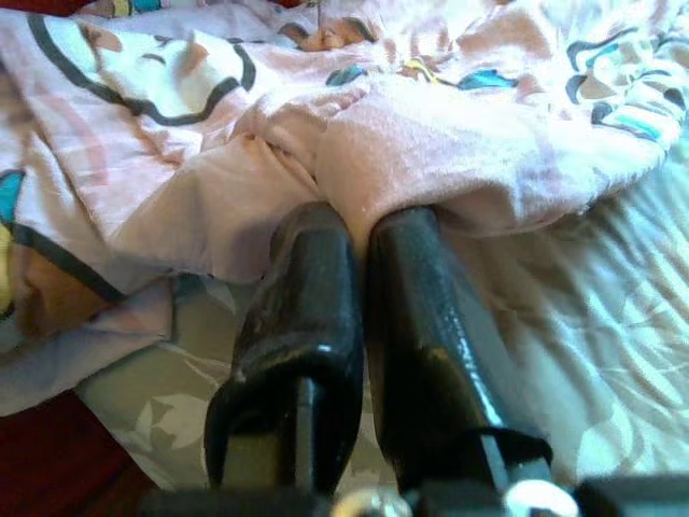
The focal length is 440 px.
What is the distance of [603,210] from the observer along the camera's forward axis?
283 mm

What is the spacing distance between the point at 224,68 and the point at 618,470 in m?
0.326

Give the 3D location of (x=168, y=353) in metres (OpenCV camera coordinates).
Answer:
(-0.103, 0.059, 0.253)

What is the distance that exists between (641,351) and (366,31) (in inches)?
14.74

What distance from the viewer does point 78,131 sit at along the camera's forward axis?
0.250 meters

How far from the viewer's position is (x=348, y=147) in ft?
0.297

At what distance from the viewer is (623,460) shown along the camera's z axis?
0.638ft

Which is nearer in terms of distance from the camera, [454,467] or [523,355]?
[454,467]

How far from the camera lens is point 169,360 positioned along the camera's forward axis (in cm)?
25.2

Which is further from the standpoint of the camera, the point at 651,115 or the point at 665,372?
the point at 651,115

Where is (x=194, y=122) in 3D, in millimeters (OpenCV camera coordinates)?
(-93, -83, 267)

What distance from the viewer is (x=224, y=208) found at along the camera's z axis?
109 millimetres

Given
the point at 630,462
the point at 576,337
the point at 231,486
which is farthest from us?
the point at 576,337

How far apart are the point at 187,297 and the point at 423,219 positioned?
229mm

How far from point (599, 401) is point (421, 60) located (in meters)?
0.286

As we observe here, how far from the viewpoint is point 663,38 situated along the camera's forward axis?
0.358m

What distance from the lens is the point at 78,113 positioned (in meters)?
0.254

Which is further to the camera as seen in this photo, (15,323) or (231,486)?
(15,323)

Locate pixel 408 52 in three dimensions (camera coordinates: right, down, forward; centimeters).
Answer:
(5.8, -17.9, 37.6)

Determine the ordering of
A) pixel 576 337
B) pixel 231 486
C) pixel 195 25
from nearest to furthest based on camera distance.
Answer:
1. pixel 231 486
2. pixel 576 337
3. pixel 195 25

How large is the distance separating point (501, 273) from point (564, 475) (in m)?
0.108

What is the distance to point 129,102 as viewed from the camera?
0.864 feet

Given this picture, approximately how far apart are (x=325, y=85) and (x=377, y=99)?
248 millimetres
